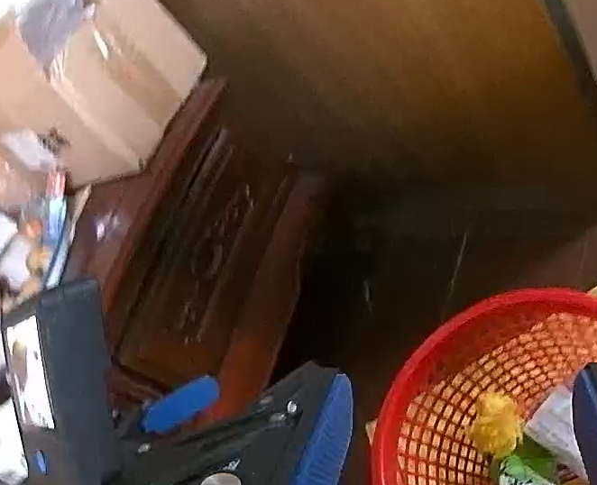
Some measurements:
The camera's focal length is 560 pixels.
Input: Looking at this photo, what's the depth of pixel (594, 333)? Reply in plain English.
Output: 33.8 cm or so.
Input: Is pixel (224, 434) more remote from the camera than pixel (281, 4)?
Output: No
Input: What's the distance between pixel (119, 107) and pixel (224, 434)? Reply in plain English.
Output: I get 52.3 cm.
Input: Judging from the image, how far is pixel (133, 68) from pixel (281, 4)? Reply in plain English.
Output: About 19.9 cm.
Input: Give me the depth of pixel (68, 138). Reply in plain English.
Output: Depth: 67.5 cm.
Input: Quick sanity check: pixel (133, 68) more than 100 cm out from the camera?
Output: No
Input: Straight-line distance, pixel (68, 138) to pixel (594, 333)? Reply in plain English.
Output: Around 64.1 cm.
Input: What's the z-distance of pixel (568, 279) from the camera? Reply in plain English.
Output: About 69.4 cm from the camera.
